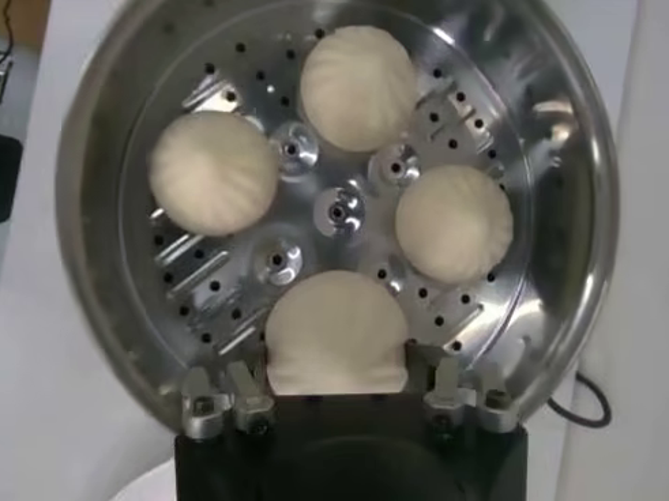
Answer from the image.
What's the depth to the spot at (145, 140)?
a: 96.3 cm
b: 28.3 cm
c: 15.3 cm
d: 52.2 cm
Answer: b
Measured from the camera, is the spot at (240, 444) farther than the spot at (519, 342)?
a: No
b: Yes
Answer: a
Using depth, how far is the spot at (442, 144) from the spot at (150, 61)?
a: 19.2 cm
b: 9.9 cm
Answer: a
If I'm looking through this camera, how far away is the spot at (150, 61)?
a: 25.9 cm
b: 50.9 cm
Answer: a
As seen in the photo, which lies farther from the camera: the spot at (356, 45) or the spot at (420, 413)?
a: the spot at (420, 413)
b: the spot at (356, 45)
Answer: b
what's the real distance the spot at (356, 45) to the spot at (420, 413)
a: 18.3 cm
b: 27.1 cm
Answer: a
